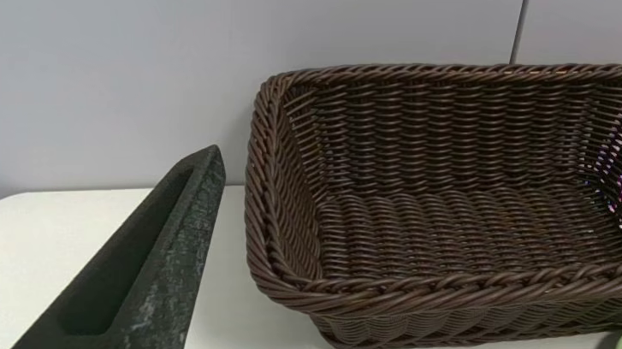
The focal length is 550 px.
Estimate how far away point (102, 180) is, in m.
0.443
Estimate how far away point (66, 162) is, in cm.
42.9
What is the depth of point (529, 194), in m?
0.441
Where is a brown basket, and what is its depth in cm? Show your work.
Location: (447, 226)
Opposite edges: (517, 66), (530, 337)
Apparent size = √((530 - 517)² + (337 - 66)²) = 271 px
Physical size ≈ 18.8 cm
Depth = focal length × physical size / apparent size = 550 × 18.8 / 271 = 38.2 cm
